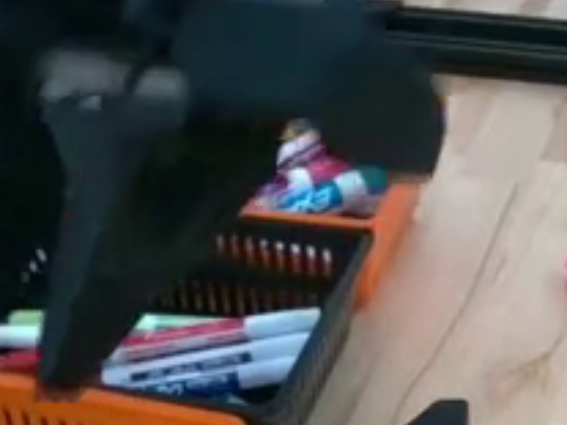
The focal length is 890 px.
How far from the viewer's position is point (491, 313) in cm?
40.2

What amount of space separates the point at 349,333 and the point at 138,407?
0.418 feet

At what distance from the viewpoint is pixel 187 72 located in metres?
0.201

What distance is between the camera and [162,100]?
20.1cm

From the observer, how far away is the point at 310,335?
0.328m

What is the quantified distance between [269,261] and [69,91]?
197mm

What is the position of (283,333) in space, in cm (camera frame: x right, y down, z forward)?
(0.1, 4.8, 36.5)

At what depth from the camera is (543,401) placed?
35.0 centimetres

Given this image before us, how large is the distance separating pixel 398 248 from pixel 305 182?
56 mm

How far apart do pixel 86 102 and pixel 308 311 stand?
0.592 ft

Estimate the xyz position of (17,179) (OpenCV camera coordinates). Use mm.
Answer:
(-62, -7, 242)

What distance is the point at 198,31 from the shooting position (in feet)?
0.671

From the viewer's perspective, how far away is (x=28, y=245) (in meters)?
0.249

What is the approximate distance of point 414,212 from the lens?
48.5 centimetres

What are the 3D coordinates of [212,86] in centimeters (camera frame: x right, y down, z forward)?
(-1.3, -2.6, 19.9)

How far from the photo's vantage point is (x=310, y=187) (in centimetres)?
44.9
